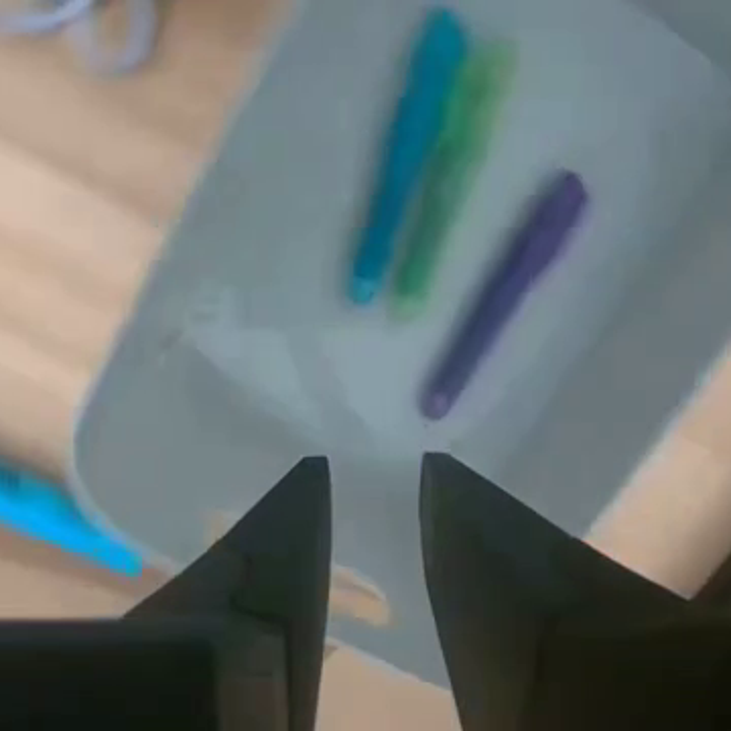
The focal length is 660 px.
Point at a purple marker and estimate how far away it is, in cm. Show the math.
Pixel: (545, 232)
Endpoints: (425, 413), (580, 180)
Apparent span = sqrt((580 - 425)^2 + (413 - 180)^2) = 280 px
Physical span ≈ 9.2 cm
Depth = focal length * physical span / apparent span = 660 * 9.2 / 280 = 21.7 cm
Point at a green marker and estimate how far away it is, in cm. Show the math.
Pixel: (490, 63)
Endpoints: (403, 313), (495, 44)
Apparent span = sqrt((495 - 403)^2 + (313 - 44)^2) = 284 px
Physical span ≈ 8.8 cm
Depth = focal length * physical span / apparent span = 660 * 8.8 / 284 = 20.5 cm
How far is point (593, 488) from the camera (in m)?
0.19
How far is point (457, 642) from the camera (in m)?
0.09
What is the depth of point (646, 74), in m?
0.20
